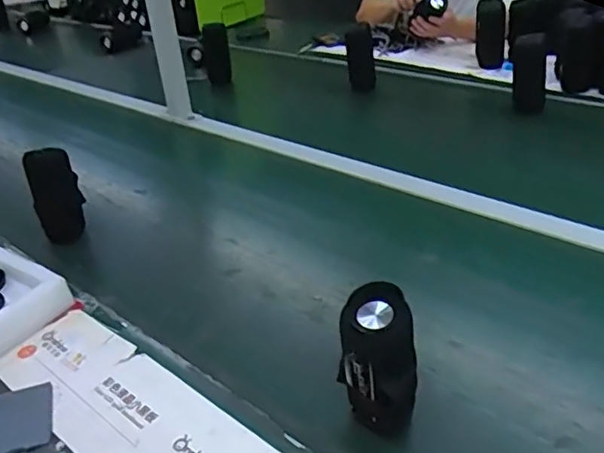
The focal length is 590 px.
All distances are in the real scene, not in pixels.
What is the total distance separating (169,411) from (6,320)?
0.260m

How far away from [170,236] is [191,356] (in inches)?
15.40

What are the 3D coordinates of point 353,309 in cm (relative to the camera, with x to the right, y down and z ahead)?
(4.8, 7.7, 54.7)

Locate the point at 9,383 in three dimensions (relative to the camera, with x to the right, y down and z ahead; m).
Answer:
(-0.336, 0.180, 0.683)

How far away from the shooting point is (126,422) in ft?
2.025

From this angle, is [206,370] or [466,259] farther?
[466,259]

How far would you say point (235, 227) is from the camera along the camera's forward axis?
37.67 inches

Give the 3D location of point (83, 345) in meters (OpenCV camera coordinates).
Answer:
(-0.268, 0.146, 0.732)

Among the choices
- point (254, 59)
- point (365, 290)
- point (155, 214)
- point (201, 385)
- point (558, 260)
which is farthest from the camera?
point (254, 59)

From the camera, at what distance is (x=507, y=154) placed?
1.473m

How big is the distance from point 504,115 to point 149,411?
1150 mm

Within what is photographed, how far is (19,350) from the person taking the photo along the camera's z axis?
0.725m

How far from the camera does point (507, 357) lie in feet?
2.198

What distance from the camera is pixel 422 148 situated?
5.147ft

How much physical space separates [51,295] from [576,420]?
24.76 inches

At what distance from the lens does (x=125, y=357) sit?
0.696m

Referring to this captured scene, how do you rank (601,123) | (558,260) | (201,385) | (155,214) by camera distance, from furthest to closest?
1. (601,123)
2. (155,214)
3. (558,260)
4. (201,385)

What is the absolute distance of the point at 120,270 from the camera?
95.5 centimetres

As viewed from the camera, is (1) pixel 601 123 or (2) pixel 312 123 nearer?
(1) pixel 601 123

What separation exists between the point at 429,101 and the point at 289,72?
45.8 cm

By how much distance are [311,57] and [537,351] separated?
52.20 inches

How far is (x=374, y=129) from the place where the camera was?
1583 millimetres

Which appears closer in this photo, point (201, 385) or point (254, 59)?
point (201, 385)
